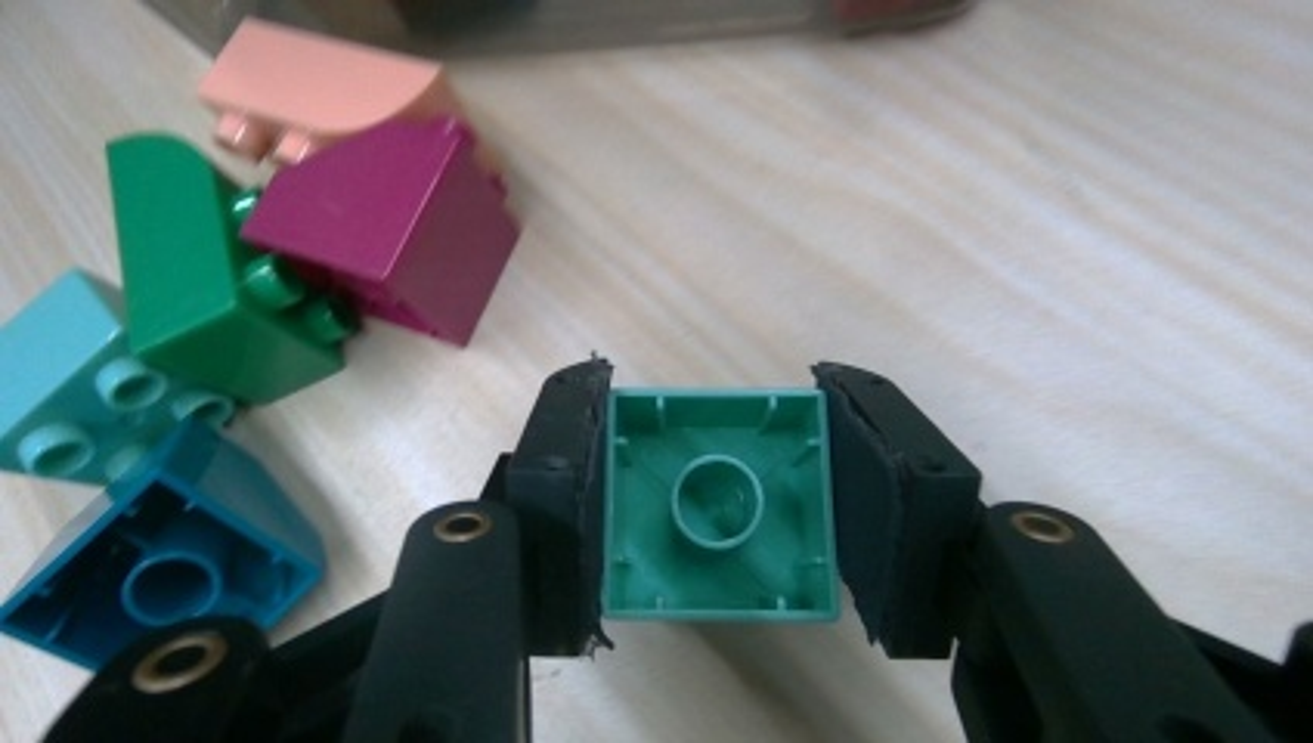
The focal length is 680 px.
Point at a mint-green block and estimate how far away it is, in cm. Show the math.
Location: (716, 453)
Opposite edges: (721, 391), (721, 617)
Size in pixels = 617 - 391 = 226 px
Actual size ≈ 3.0 cm
Distance = focal length · actual size / size in pixels = 680 · 3.0 / 226 = 9.0 cm
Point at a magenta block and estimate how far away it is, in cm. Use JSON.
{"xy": [385, 215], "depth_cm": 11.2}
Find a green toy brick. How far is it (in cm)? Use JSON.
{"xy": [230, 323], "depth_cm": 11.3}
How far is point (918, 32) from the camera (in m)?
0.146
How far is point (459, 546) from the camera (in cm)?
6.5
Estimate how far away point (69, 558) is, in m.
0.102
